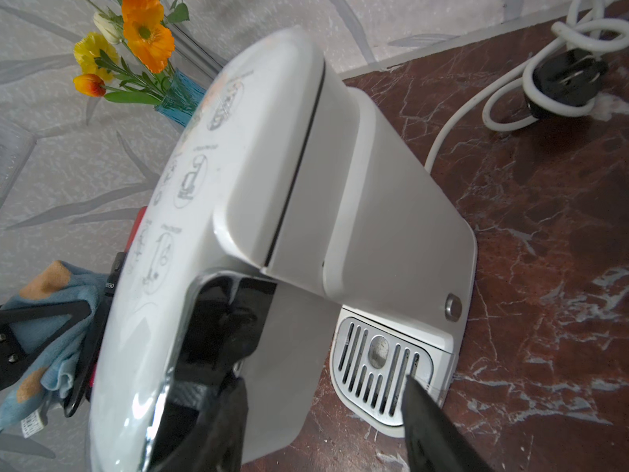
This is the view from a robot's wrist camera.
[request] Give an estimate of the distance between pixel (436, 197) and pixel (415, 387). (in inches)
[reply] 5.1
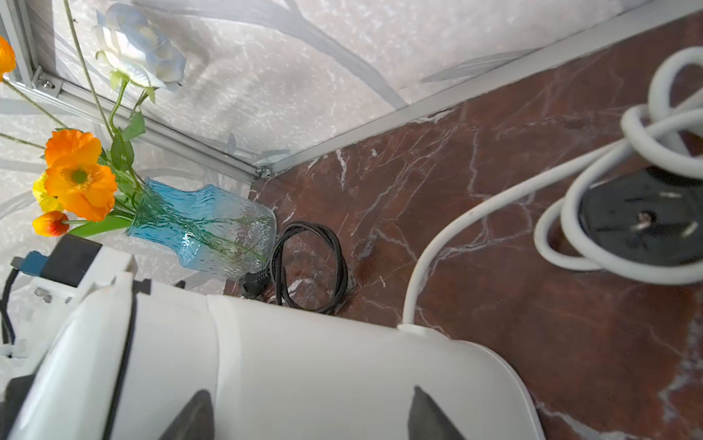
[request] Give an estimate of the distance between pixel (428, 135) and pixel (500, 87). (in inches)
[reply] 2.7
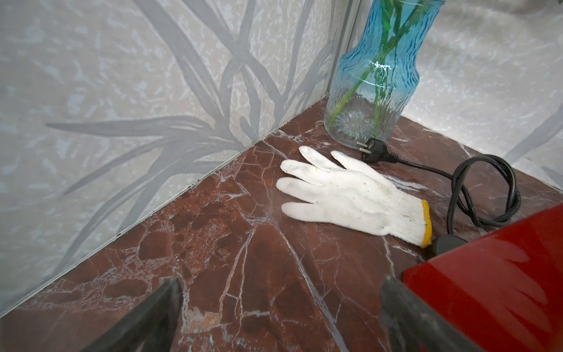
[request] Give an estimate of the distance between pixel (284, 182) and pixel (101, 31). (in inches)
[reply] 9.2
